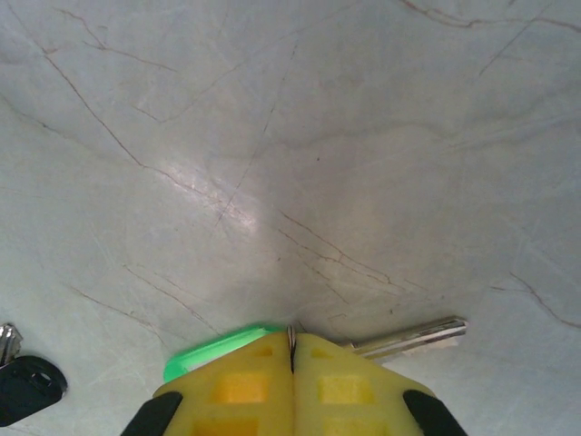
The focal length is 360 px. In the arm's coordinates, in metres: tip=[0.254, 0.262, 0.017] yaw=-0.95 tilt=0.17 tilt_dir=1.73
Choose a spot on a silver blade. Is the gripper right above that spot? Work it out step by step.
Silver blade: pixel (413, 338)
Going straight down, the gripper lands at: (295, 337)
Gap right in the picture ≈ 0.031 m
Gap up in the picture ≈ 0.005 m
Picture right, in the arm's axes = (cos(yaw), sin(yaw)) = (cos(-0.95), sin(-0.95)) = (0.582, -0.813)
Picture up, in the arm's axes = (-sin(yaw), cos(yaw)) = (0.813, 0.582)
Move = gap right · picture right + gap up · picture up = 0.031 · (0.582, -0.813) + 0.005 · (0.813, 0.582) = (0.022, -0.022) m
Target = tip + move = (0.254, 0.262) + (0.022, -0.022) = (0.276, 0.240) m
Distance to move = √(0.022² + (-0.022)²) = 0.031 m
Lined up (within 0.02 m)? 0.031 ≥ 0.02, so no
